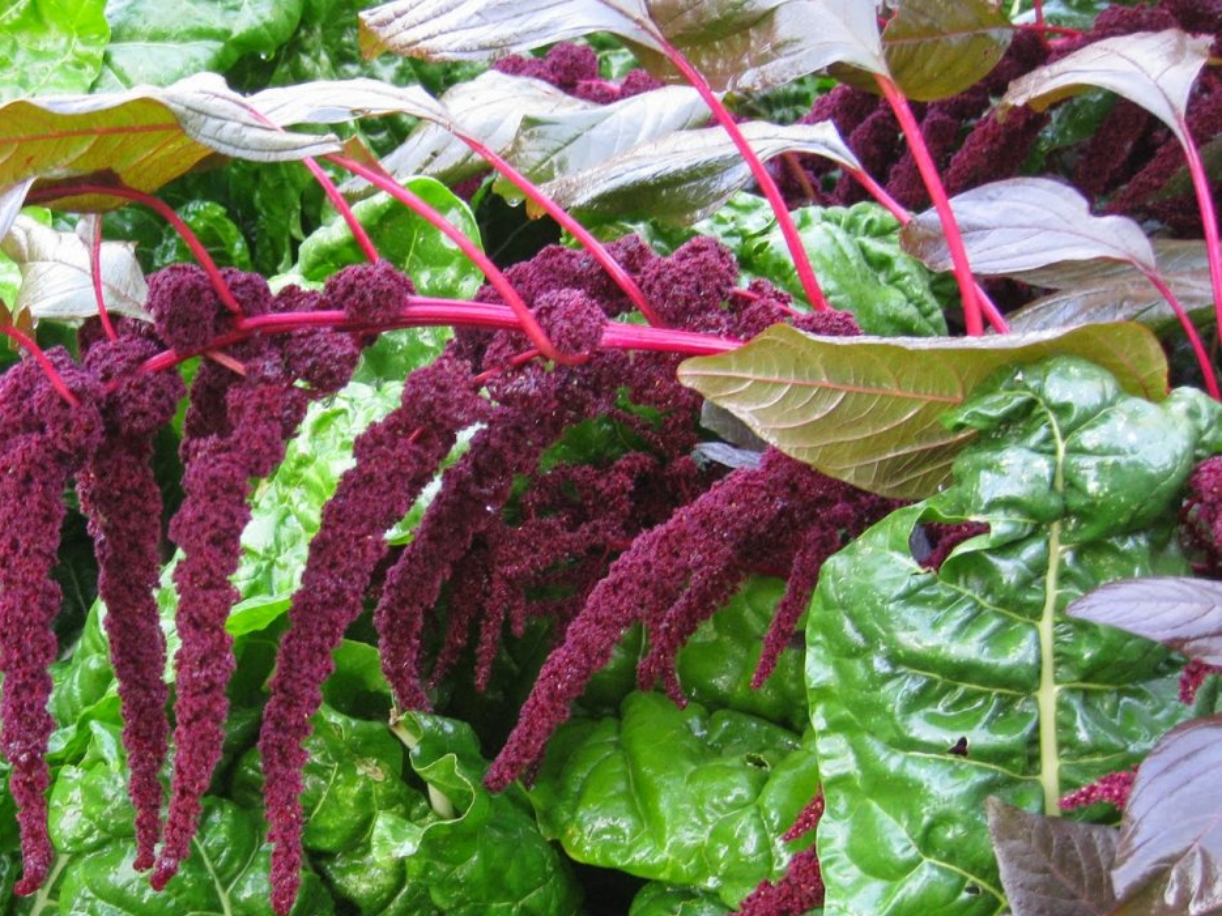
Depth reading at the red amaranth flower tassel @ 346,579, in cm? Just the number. 60.6
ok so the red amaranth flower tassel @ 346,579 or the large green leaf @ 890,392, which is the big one red amaranth flower tassel
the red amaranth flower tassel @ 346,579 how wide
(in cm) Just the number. 2.0
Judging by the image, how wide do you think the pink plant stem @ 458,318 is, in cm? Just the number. 0.8
